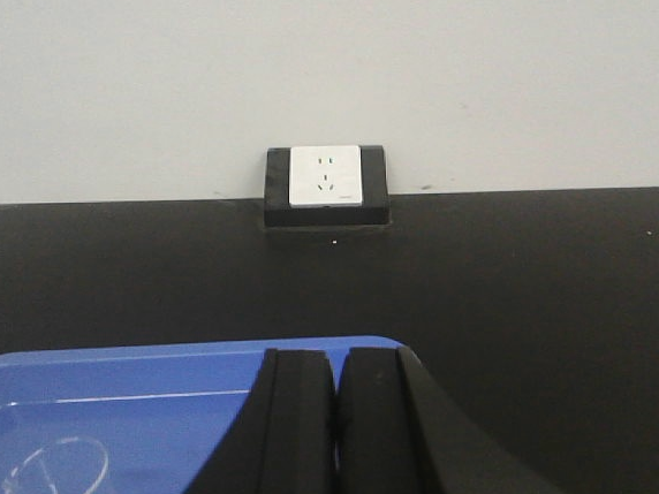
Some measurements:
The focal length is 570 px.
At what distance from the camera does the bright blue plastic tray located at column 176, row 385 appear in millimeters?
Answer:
426
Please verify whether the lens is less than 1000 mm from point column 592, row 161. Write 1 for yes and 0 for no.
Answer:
1
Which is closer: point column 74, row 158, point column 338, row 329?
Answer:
point column 338, row 329
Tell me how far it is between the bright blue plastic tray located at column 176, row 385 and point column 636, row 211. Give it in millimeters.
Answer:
559
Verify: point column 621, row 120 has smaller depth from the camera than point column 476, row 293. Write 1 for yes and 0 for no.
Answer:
0
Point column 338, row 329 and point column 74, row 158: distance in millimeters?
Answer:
441
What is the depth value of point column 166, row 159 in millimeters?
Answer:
726
